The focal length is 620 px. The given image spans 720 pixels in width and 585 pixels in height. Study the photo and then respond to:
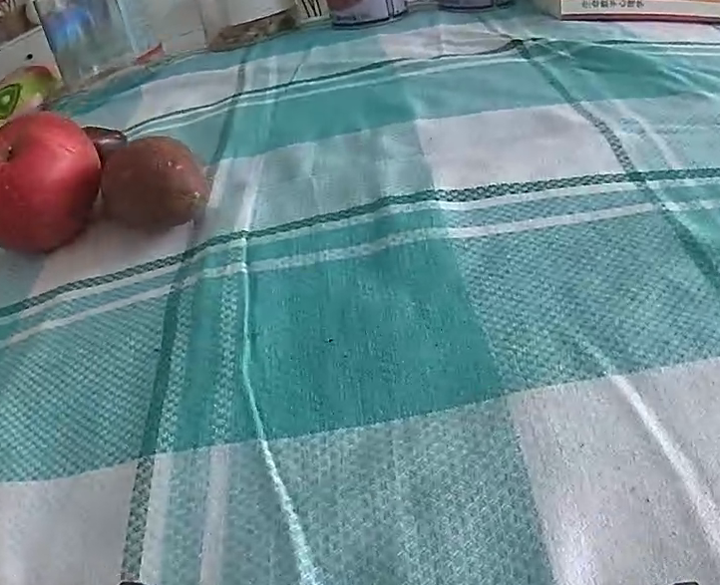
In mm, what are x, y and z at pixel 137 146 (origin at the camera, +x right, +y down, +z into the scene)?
(-93, -64, 242)

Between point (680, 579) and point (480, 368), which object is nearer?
point (680, 579)

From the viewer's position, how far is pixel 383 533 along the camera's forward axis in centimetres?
12.6

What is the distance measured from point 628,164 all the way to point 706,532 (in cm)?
16.0

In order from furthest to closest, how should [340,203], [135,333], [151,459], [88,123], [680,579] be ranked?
[88,123] > [340,203] > [135,333] > [151,459] > [680,579]

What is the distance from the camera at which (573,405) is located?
0.470ft

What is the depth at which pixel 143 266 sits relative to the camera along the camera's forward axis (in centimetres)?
23.4

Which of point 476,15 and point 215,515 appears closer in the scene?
point 215,515

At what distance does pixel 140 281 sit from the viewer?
0.226 meters

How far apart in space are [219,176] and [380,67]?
0.450 feet

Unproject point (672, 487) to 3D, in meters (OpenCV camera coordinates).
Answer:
(0.070, 0.041, 0.119)

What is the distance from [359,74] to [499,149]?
0.142 meters

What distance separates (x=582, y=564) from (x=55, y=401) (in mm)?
166

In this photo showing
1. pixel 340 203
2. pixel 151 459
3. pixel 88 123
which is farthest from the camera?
pixel 88 123

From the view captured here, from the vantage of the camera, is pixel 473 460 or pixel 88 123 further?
pixel 88 123

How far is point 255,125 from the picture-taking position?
1.050 ft

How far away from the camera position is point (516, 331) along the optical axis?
0.546 feet

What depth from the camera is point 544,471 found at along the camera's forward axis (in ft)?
0.426

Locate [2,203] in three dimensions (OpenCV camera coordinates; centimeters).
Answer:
(-15.5, -4.6, 23.6)

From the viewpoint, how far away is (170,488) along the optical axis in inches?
5.77

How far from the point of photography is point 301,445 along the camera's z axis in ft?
0.491

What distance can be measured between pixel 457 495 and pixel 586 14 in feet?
1.247

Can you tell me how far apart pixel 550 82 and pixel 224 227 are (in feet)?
0.607
